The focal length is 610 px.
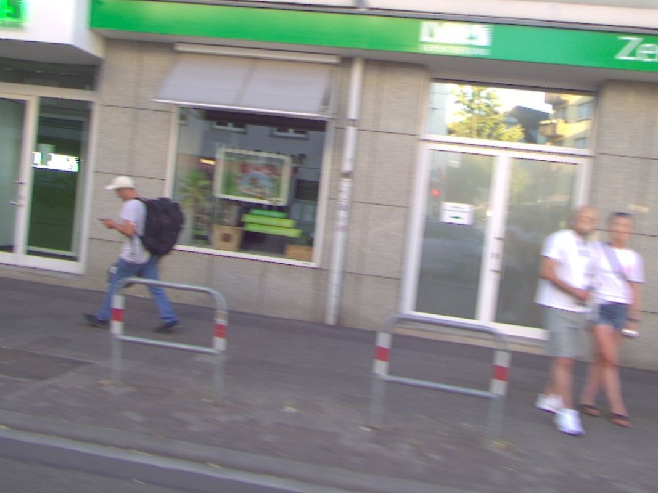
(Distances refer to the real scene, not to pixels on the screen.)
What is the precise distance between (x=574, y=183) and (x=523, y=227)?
81 centimetres

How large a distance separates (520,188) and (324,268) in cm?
269

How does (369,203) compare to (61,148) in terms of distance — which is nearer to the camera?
(369,203)

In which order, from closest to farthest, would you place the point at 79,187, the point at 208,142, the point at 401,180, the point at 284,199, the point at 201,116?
1. the point at 401,180
2. the point at 284,199
3. the point at 201,116
4. the point at 79,187
5. the point at 208,142

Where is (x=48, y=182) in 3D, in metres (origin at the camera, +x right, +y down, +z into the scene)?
(-4.71, -1.05, 10.54)

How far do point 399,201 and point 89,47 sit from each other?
4.43 m

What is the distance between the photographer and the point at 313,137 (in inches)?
620

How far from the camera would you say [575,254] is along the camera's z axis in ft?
16.4

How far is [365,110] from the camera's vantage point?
7.56 meters

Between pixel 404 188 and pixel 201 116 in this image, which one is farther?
pixel 201 116

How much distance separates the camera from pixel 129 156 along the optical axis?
27.1 feet

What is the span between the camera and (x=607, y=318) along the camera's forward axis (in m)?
5.11

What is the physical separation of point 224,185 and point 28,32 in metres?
2.98

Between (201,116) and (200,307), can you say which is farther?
(201,116)

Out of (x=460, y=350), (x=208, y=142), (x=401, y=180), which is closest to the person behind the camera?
(x=460, y=350)

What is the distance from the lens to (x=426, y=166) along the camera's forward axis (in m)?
7.78

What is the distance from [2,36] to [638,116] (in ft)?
25.7

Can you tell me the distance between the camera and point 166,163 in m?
8.16

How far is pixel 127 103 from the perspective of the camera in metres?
8.24

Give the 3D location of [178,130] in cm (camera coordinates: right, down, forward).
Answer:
(-198, -148, 819)

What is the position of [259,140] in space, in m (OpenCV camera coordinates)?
(-1.80, -2.69, 16.10)

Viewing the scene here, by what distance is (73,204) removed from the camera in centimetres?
1047

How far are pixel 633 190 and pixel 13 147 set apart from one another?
31.7 ft
